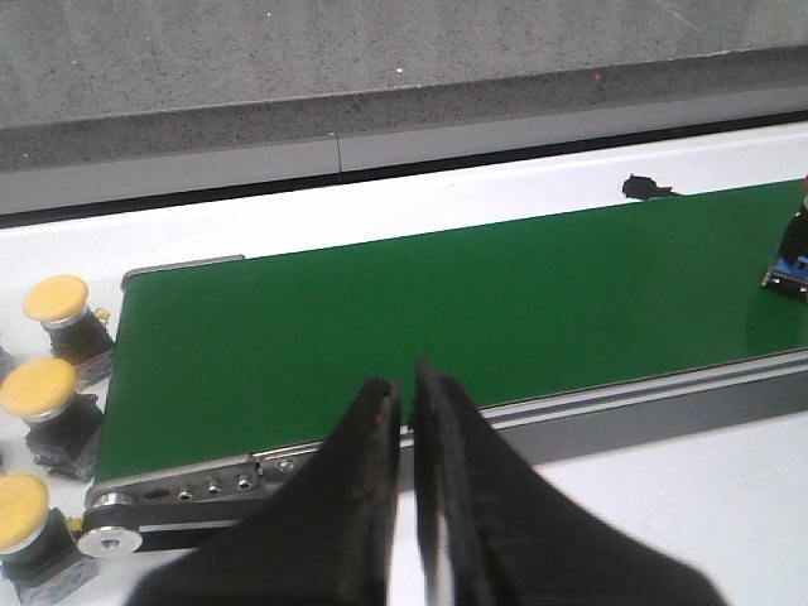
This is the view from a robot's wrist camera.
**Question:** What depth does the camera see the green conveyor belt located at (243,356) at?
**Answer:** 36.0 cm

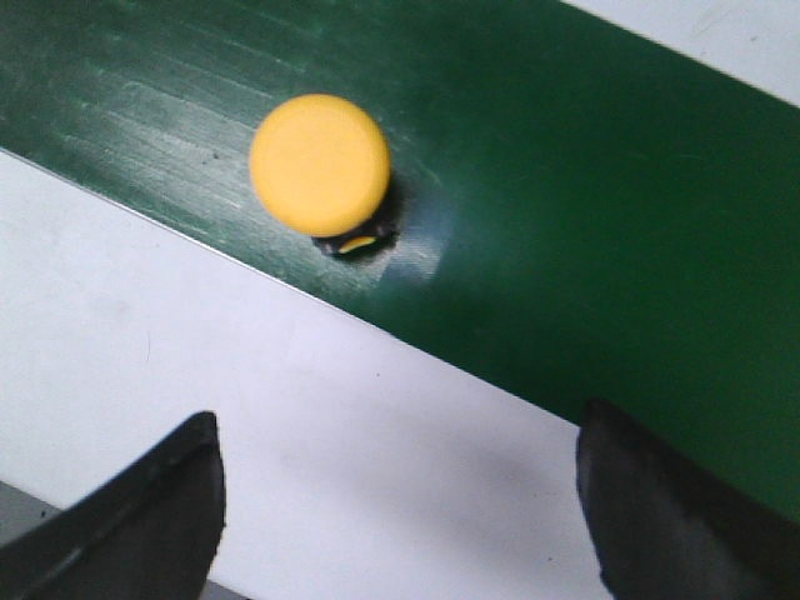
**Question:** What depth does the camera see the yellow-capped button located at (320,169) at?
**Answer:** 17.3 cm

